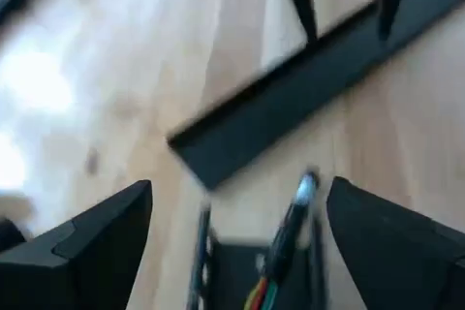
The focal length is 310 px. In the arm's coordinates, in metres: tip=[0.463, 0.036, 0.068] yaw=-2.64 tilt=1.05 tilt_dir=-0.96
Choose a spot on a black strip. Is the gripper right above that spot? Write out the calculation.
Black strip: pixel (230, 136)
Going straight down, the gripper lands at: (254, 265)
Offset right in the image ≈ -0.008 m
Offset up in the image ≈ 0.089 m
Image right, in the arm's axes = (cos(yaw), sin(yaw)) = (cos(-2.64), sin(-2.64)) = (-0.877, -0.481)
Image up, in the arm's axes = (-sin(yaw), cos(yaw)) = (0.481, -0.877)
Move = offset right × image right + offset up × image up = -0.008 × (-0.877, -0.481) + 0.089 × (0.481, -0.877) = (0.050, -0.074) m
New position = tip + move = (0.463, 0.036) + (0.050, -0.074) = (0.513, -0.038) m
Distance to move = √(0.050² + (-0.074)²) = 0.089 m
Lined up (within 0.02 m)? 0.089 ≥ 0.02, so no
